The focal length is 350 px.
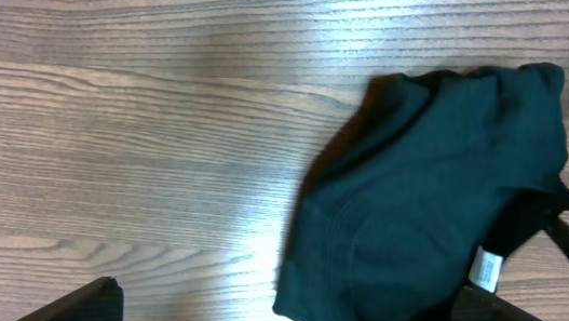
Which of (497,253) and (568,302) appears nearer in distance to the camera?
(497,253)

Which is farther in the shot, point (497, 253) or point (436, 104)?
point (497, 253)

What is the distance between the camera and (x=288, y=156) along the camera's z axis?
11.98 inches

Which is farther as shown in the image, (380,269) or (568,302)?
(568,302)

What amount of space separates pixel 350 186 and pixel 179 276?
0.636 ft

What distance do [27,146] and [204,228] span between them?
16.6 cm

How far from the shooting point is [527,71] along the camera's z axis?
262 mm

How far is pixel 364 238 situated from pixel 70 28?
29.0cm

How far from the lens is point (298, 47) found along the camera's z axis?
0.274 m

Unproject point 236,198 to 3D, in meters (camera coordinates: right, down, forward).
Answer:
(-0.043, 0.034, 0.318)

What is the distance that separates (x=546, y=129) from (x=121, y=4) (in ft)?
1.098

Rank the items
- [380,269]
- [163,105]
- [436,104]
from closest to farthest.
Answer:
1. [436,104]
2. [163,105]
3. [380,269]

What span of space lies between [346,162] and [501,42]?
0.152 m

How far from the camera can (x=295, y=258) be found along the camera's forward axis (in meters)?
0.324

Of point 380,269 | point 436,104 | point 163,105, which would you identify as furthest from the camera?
point 380,269

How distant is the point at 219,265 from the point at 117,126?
15.9 cm

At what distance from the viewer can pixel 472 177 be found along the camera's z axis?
0.284m

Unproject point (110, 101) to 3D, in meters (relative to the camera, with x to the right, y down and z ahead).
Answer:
(-0.141, -0.048, 0.288)

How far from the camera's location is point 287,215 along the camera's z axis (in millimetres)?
324

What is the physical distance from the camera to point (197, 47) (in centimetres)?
27.3

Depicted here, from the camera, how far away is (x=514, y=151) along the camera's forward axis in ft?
0.887

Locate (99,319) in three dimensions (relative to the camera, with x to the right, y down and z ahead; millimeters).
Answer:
(-45, 39, 85)

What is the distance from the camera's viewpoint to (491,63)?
277 mm
